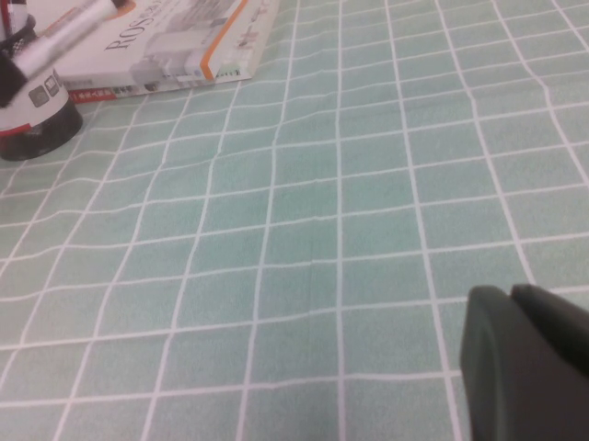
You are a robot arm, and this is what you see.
- Is distance camera to point <354, 357> smaller than 40 cm? (Y/N)
= Y
- What is the direct line distance between point <478, 107> and point <46, 185> in cm? Number only.
= 33.6
- Quick one: how much further out is point <38, 88> than point <213, 204> in cm? Number only.
= 8.0
- How far is point <161, 183> from me, looking through this camera in cm? Number only.
= 41.7
- camera to point <346, 307> distance pls
Use cm. Number only.
= 29.1
